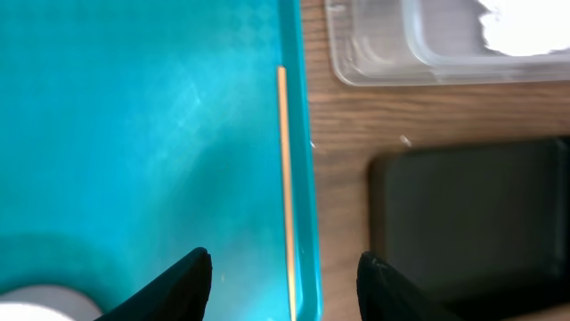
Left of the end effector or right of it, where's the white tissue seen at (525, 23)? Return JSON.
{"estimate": "right"}

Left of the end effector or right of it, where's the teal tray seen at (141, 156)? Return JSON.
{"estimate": "left"}

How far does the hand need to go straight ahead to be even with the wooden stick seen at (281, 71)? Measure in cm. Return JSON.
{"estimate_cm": 19.3}

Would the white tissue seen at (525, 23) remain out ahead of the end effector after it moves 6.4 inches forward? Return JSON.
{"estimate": true}

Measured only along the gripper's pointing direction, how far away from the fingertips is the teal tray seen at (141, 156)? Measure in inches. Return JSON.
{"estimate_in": 5.7}

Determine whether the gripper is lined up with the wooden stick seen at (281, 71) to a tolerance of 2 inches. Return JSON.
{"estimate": true}

